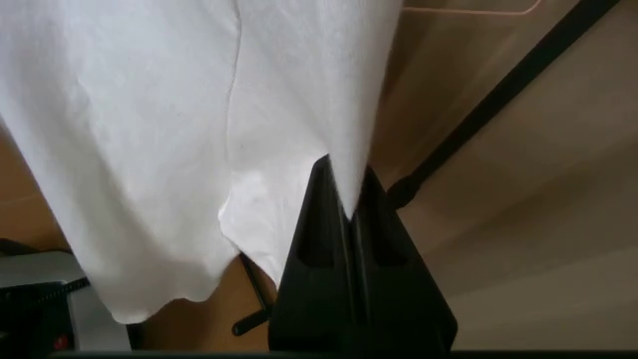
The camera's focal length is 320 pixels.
how far apart point (51, 325) and point (229, 284)
I need it in metres.
Answer: Around 0.479 m.
I'm trying to figure out if point (229, 284) or point (595, 322) is closer to the camera. Which?
Answer: It's point (595, 322).
Which sits in front relative to the camera, point (193, 329) or point (511, 261)?
Answer: Should be point (511, 261).
Tell me how far into the scene point (51, 325) sits, measured from the camera. I need it in metres.
Answer: That's 0.723 m.
what depth is point (529, 228) at
I need it in metres.
Answer: Looks like 0.564 m.
